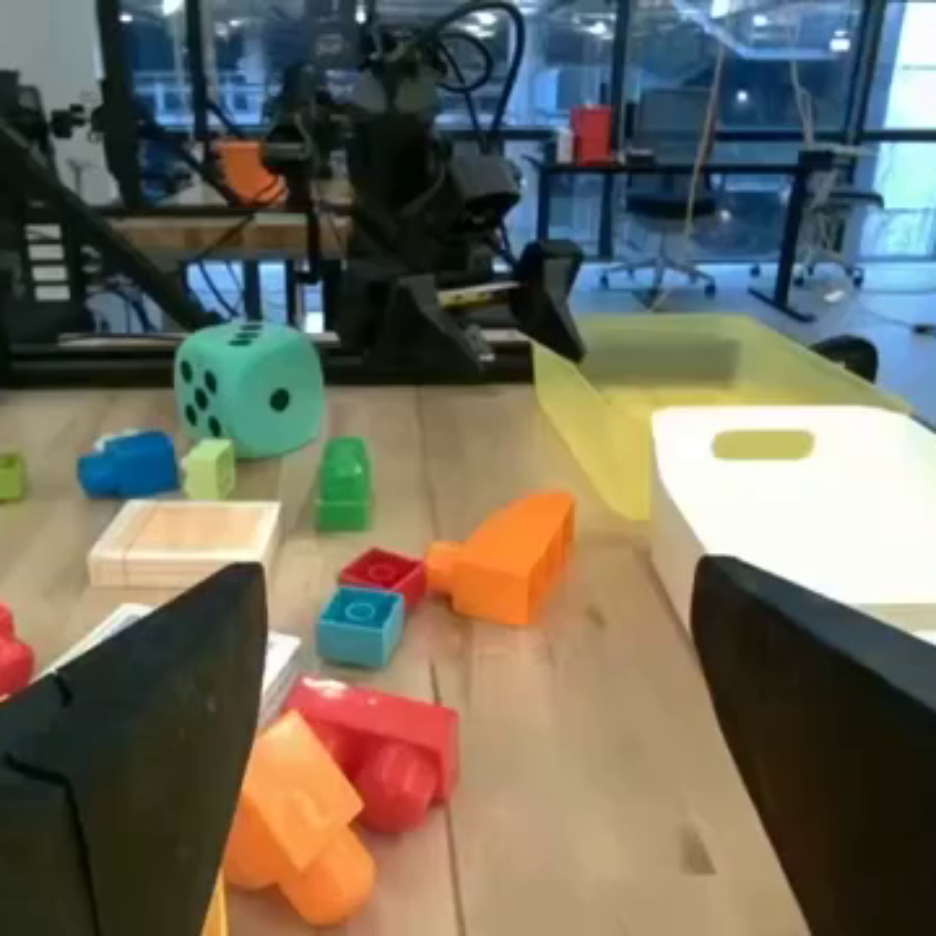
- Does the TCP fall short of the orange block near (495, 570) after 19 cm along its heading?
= Yes.
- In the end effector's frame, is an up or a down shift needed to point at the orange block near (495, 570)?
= down
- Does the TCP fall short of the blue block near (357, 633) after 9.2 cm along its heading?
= Yes.
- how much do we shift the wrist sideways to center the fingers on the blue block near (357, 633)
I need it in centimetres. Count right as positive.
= -3.8
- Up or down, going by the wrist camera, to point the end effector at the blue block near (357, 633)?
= down
